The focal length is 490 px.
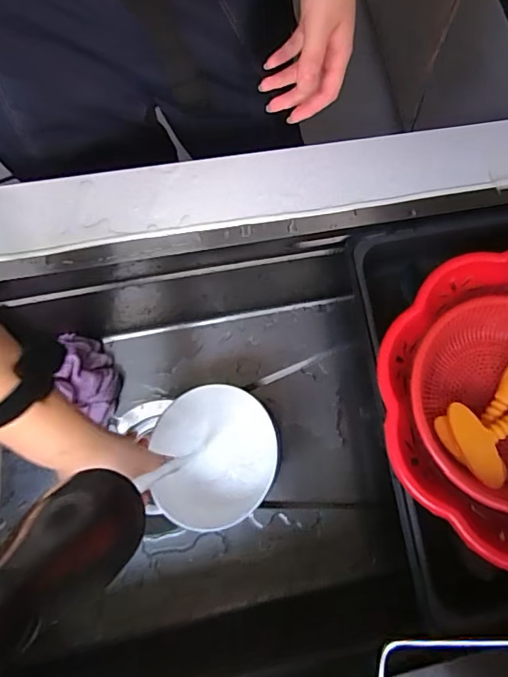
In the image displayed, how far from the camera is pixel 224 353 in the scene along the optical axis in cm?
67.9

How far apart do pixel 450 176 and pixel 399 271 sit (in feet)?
0.39

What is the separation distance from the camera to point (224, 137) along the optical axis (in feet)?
1.95

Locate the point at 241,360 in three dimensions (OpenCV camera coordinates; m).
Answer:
(-0.010, 0.020, 0.678)

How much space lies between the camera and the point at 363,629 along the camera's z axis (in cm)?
57.4

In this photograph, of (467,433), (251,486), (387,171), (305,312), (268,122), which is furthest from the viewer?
(305,312)

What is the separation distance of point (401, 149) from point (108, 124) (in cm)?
32.4

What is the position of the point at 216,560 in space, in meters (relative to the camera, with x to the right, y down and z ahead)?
(-0.033, 0.241, 0.635)

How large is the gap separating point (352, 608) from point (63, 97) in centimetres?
60.6

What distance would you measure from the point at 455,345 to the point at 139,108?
0.41 m

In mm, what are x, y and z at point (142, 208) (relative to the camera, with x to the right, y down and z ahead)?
(-107, -134, 498)

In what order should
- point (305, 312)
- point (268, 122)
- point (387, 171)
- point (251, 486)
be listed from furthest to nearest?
1. point (305, 312)
2. point (251, 486)
3. point (268, 122)
4. point (387, 171)

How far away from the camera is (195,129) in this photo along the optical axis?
0.57m

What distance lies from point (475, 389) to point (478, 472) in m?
0.08

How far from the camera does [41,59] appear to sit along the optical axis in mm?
427

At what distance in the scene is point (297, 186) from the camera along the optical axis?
1.581ft

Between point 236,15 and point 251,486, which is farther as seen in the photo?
point 251,486

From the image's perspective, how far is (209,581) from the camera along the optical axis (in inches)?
24.74

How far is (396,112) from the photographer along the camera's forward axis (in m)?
1.13

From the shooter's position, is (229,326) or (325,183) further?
(229,326)

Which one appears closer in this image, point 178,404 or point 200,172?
point 200,172

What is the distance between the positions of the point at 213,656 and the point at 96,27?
0.62m

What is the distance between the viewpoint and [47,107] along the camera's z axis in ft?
1.59
